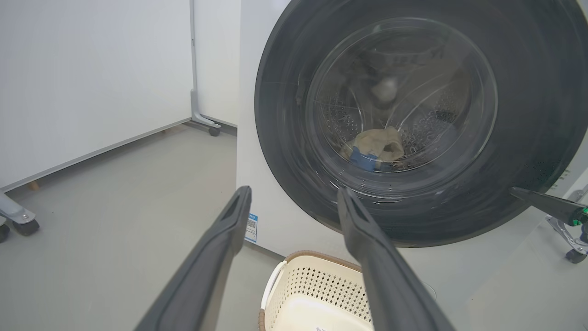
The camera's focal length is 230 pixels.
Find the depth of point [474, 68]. 0.314 m
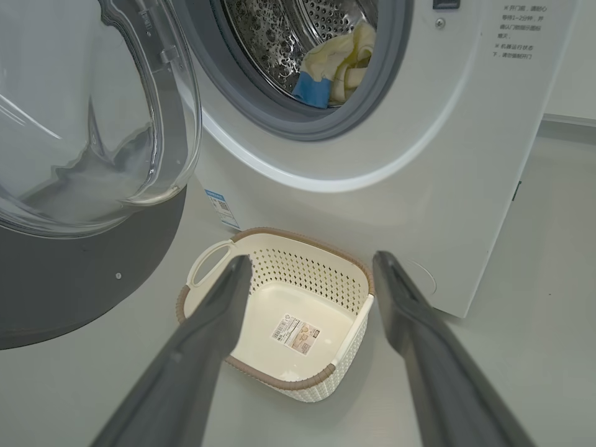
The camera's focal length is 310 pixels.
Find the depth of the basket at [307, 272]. 0.585 m
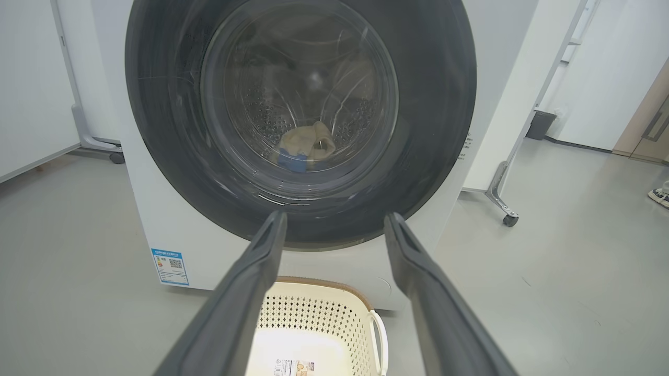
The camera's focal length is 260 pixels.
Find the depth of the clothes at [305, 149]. 0.524 m
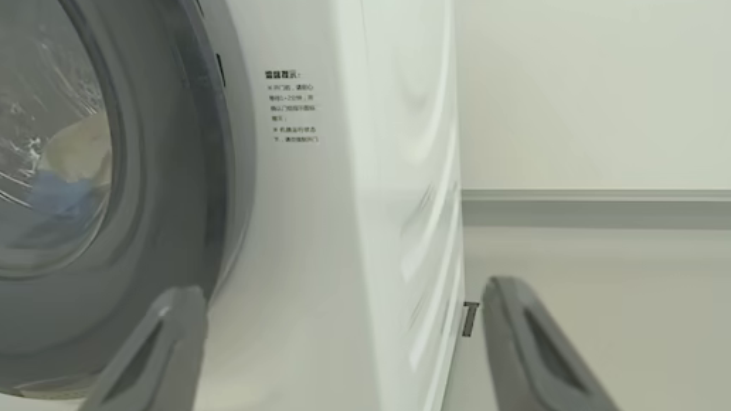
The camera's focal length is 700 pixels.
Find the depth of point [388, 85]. 0.491 m
